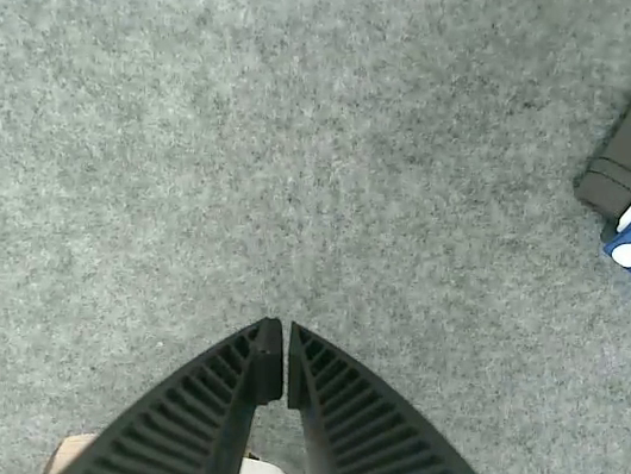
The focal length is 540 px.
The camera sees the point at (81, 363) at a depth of 24.6 cm.
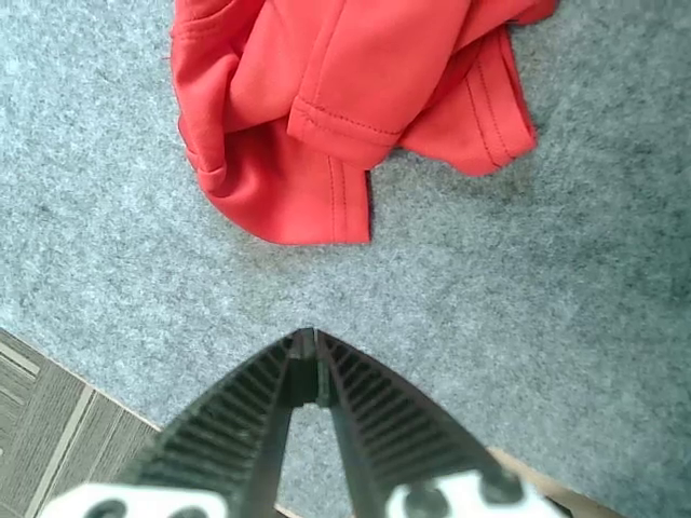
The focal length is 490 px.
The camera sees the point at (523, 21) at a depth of 20.4 cm.
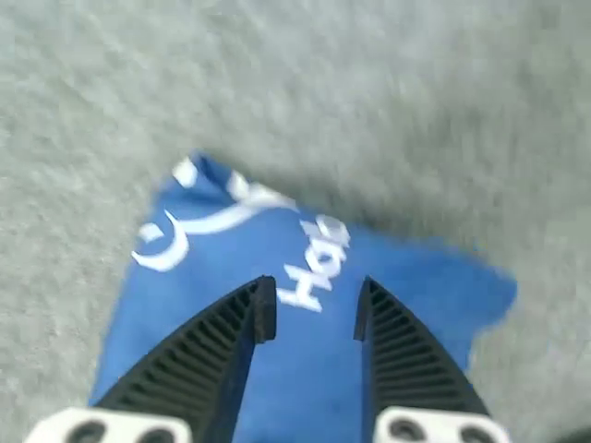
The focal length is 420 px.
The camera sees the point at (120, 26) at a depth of 17.3 cm.
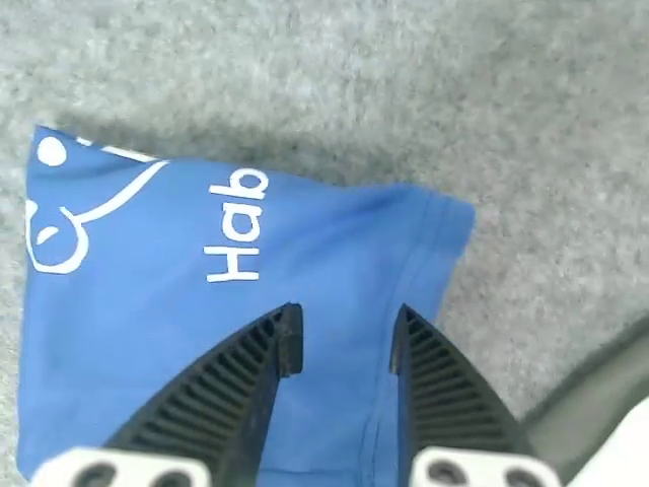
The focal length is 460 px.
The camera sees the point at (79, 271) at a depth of 16.5 cm.
